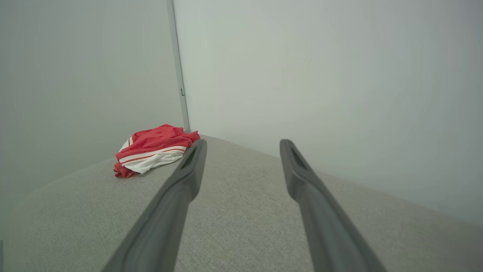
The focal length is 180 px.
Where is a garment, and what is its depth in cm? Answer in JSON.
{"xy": [153, 148], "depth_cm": 45.6}
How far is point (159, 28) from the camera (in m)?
0.823
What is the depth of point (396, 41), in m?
0.419
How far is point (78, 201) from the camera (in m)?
0.346
